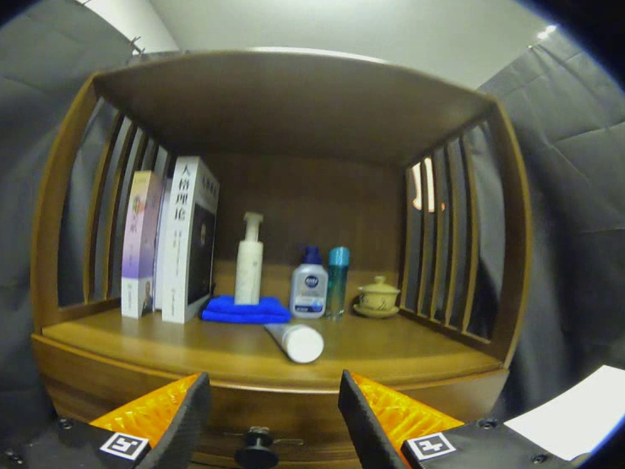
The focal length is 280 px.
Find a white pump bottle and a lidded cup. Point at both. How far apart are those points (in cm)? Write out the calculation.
White pump bottle: at (250, 261), depth: about 46.0 cm
Lidded cup: at (377, 297), depth: about 46.6 cm
Offset in the image plane: about 23.4 cm
Depth offset = 46.6 - 46.0 = 0.6 cm
Straight-line distance = sqrt(offset in the image plane^2 + depth offset^2) = sqrt(23.4^2 + 0.6^2) = 23.4 cm
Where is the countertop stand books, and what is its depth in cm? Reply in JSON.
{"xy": [173, 240], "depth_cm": 35.8}
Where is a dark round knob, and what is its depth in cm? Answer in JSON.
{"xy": [257, 451], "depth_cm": 17.9}
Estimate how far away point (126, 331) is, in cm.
29.0
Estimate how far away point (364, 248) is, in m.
0.56
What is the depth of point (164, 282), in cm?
35.8
